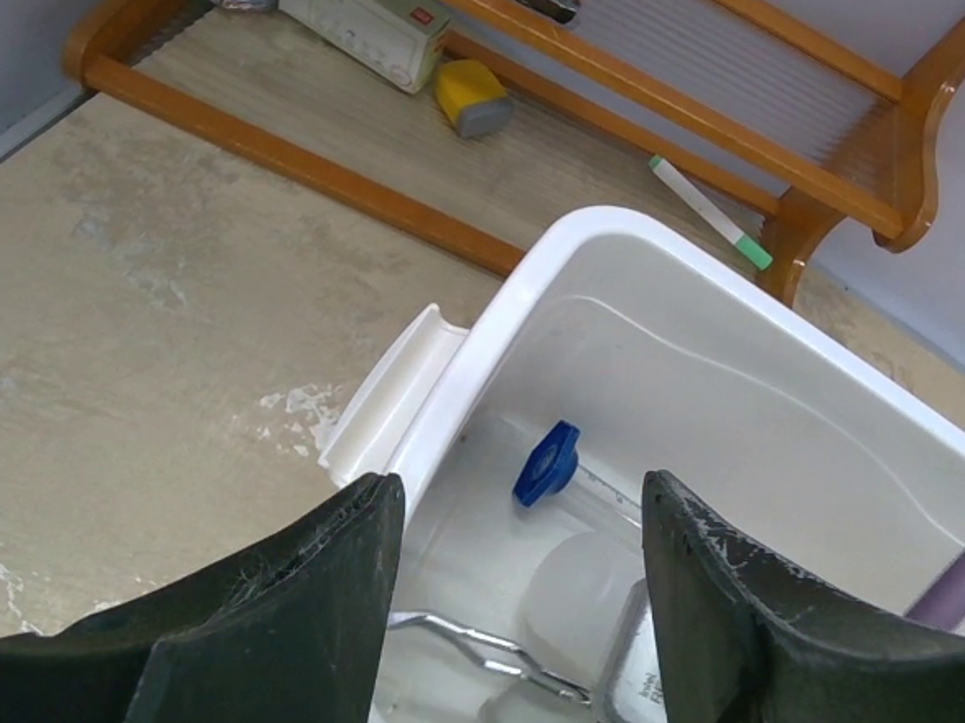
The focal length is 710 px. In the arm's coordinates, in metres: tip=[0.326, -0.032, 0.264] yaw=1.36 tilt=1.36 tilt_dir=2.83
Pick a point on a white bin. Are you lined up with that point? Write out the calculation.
White bin: pixel (631, 343)
Spot straight below the gripper: (339, 636)
Error right in the picture: about 0.105 m
Error up in the picture: about 0.127 m
Picture right, in the arm's axes = (cos(yaw), sin(yaw)) = (cos(1.36), sin(1.36)) = (0.209, 0.978)
Picture up, in the arm's axes = (-sin(yaw), cos(yaw)) = (-0.978, 0.209)
Move = error right * picture right + error up * picture up = 0.105 * (0.209, 0.978) + 0.127 * (-0.978, 0.209) = (-0.102, 0.129) m
New position = tip + move = (0.326, -0.032) + (-0.102, 0.129) = (0.224, 0.097) m
Length of the move = sqrt((-0.102)^2 + 0.129^2) = 0.164 m
Lined up (within 0.02 m)? 0.164 >= 0.02, so no
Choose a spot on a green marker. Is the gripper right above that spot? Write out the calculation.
Green marker: pixel (671, 175)
Spot straight below the gripper: (339, 636)
Error right in the picture: about 0.198 m
Error up in the picture: about 0.343 m
Picture right, in the arm's axes = (cos(yaw), sin(yaw)) = (cos(1.36), sin(1.36)) = (0.209, 0.978)
Picture up, in the arm's axes = (-sin(yaw), cos(yaw)) = (-0.978, 0.209)
Move = error right * picture right + error up * picture up = 0.198 * (0.209, 0.978) + 0.343 * (-0.978, 0.209) = (-0.294, 0.265) m
New position = tip + move = (0.326, -0.032) + (-0.294, 0.265) = (0.032, 0.233) m
Length of the move = sqrt((-0.294)^2 + 0.265^2) = 0.396 m
Lined up (within 0.02 m)? 0.396 >= 0.02, so no
